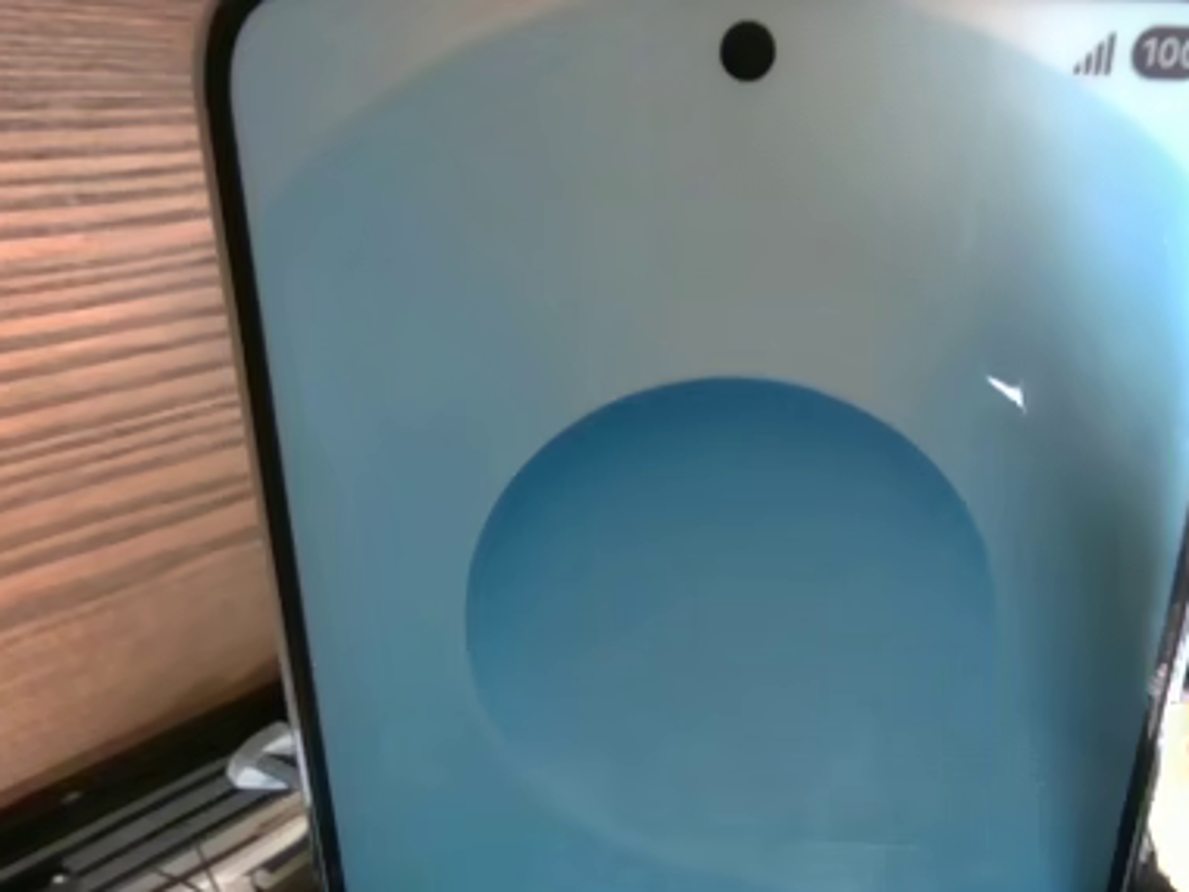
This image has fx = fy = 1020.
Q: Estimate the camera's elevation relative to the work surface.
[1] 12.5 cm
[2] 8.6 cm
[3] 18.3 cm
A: 3
